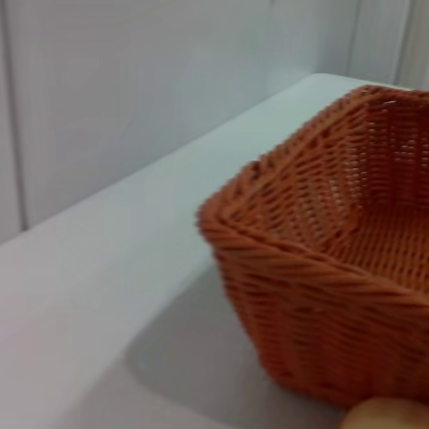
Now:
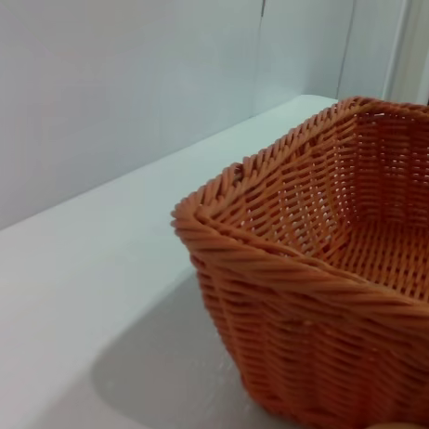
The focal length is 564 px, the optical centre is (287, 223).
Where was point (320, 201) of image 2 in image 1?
[332, 188]
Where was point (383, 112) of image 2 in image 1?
[392, 100]
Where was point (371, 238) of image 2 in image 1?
[382, 221]
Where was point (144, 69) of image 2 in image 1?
[163, 63]
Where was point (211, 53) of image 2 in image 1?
[226, 42]
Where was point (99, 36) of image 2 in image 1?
[121, 37]
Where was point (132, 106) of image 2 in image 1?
[153, 99]
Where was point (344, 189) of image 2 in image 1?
[356, 175]
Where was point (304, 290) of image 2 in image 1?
[312, 283]
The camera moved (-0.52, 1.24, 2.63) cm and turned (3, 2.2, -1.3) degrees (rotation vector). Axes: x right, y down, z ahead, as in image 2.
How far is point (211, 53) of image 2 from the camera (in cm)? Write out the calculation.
In image 1: (226, 42)
Lens distortion: small
With the camera's turn undone = (226, 42) rotated by (-3, -2.2, 1.3) degrees = (209, 72)
Parallax in y = 72 − 53 = 19 px
Pixels from centre = 72 − 223 = -151 px
Depth = (focal length × move down − pixels from centre × move ahead) / parallax = (564 × 1.24 − (-151) × 2.63) / 19 = (699.36 − (-397.13)) / 19 = 1096.49 / 19 = 57.7 cm
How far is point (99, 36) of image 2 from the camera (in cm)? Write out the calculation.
In image 1: (121, 37)
Lens distortion: small
With the camera's turn undone = (121, 37) rotated by (-3, -2.2, 1.3) degrees = (104, 63)
Parallax in y = 63 − 36 = 27 px
Pixels from centre = 63 − 223 = -160 px
Depth = (focal length × move down − pixels from centre × move ahead) / parallax = (564 × 1.24 − (-160) × 2.63) / 27 = (699.36 − (-420.8)) / 27 = 1120.16 / 27 = 41.5 cm
